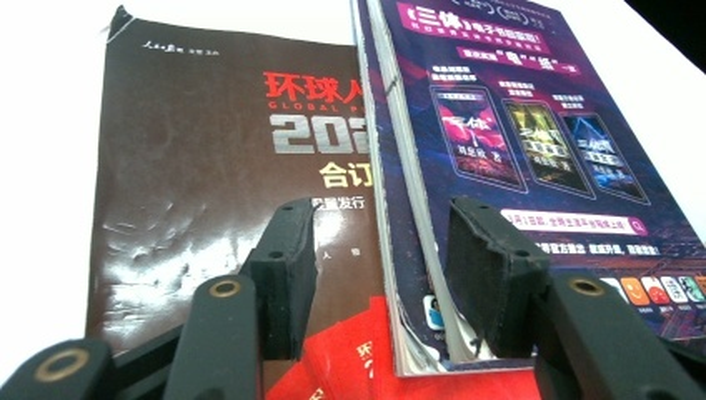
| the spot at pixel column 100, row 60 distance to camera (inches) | 6 |
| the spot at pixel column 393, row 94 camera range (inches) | 7 |
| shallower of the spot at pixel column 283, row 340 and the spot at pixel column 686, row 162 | spot at pixel column 283, row 340 |
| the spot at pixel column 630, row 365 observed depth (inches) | 2 |
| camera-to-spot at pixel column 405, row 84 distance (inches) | 7 |
